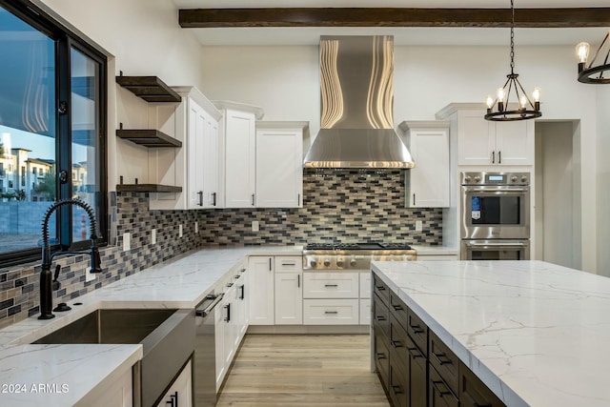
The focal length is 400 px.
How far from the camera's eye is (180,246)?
12.8 ft

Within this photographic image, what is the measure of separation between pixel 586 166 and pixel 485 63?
5.57 feet

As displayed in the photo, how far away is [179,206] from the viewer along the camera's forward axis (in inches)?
119

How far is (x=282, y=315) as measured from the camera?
416 centimetres

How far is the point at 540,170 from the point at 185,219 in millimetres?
4747

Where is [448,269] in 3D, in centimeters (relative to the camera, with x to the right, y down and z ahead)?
(100, 46, 276)

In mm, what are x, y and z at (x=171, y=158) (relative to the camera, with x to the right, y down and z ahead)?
(-1023, -342, 3025)

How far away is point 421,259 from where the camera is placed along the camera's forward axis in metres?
4.21

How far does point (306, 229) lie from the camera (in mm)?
4801

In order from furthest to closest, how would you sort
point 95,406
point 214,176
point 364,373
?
point 214,176, point 364,373, point 95,406

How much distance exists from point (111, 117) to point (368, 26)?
2664mm

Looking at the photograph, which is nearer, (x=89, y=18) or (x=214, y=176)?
(x=89, y=18)

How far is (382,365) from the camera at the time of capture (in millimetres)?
2863

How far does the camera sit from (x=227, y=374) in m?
3.20

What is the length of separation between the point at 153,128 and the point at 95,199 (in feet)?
2.74

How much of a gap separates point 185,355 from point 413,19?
3616 mm

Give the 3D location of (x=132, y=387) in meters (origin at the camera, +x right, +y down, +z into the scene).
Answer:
(-0.59, 0.62, 1.34)

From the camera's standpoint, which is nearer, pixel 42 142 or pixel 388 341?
pixel 42 142

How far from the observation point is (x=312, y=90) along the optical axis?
4.76 m

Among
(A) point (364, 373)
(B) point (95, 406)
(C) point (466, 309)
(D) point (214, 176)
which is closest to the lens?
(B) point (95, 406)

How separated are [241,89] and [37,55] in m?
2.88

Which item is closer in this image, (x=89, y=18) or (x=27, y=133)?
(x=27, y=133)

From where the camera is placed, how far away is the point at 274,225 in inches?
189
